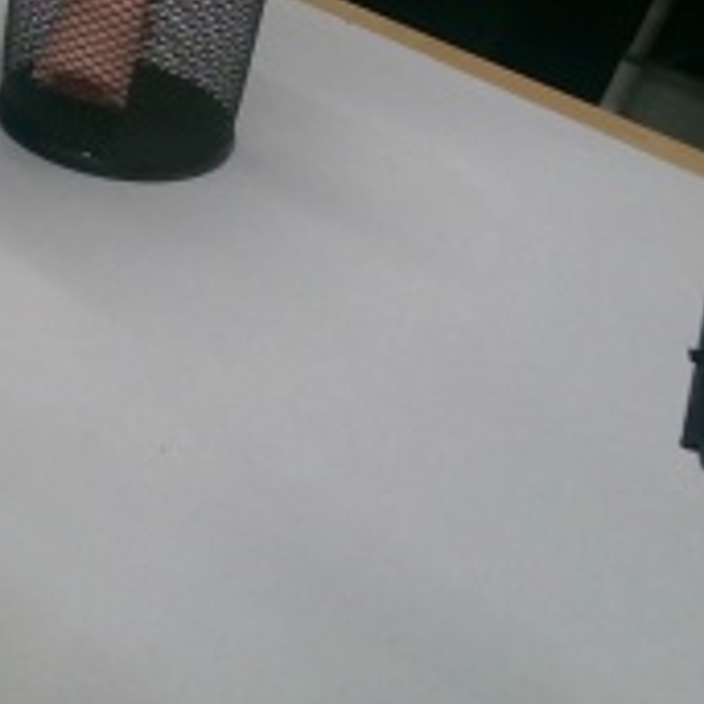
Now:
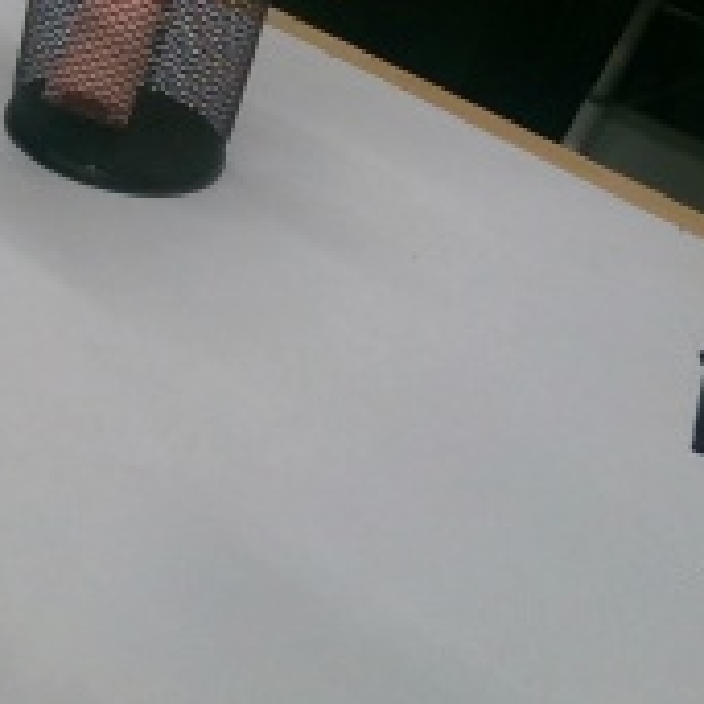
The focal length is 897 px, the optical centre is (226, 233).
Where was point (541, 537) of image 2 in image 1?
[594, 551]
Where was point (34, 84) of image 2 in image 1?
[22, 66]
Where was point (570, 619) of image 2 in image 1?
[631, 648]
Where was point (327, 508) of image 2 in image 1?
[349, 527]
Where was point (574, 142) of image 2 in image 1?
[612, 104]
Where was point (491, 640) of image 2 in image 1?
[541, 678]
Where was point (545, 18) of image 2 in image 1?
out of view
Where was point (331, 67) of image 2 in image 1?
[349, 36]
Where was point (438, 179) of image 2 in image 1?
[467, 149]
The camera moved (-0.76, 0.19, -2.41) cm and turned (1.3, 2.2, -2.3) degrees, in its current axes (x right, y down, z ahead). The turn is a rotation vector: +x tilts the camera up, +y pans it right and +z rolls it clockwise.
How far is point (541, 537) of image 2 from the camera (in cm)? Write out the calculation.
Match in image 1: (594, 551)
Lens distortion: small
Corrected for the turn = (594, 551) rotated by (-1.3, -2.2, 2.3) degrees = (544, 583)
Disparity in y = 583 - 537 = 46 px
Pixels from centre = 583 - 233 = 350 px
Depth = (focal length * move down - pixels from centre * move ahead) / disparity = (897 * 0.19 - 350 * (-2.41)) / 46 = (170.43 - (-843.5)) / 46 = 1013.93 / 46 = 22.0 cm
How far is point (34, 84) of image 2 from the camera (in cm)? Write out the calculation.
Match in image 1: (22, 66)
Lens distortion: small
Corrected for the turn = (22, 66) rotated by (-1.3, -2.2, 2.3) degrees = (-7, 77)
Disparity in x = -7 - 34 = -41 px
Pixels from centre = -7 - 226 = -233 px
Depth = (focal length * move right - pixels from centre * move ahead) / disparity = (897 * (-0.76) - (-233) * (-2.41)) / (-41) = (-681.72 - 561.53) / (-41) = -1243.25 / (-41) = 30.3 cm
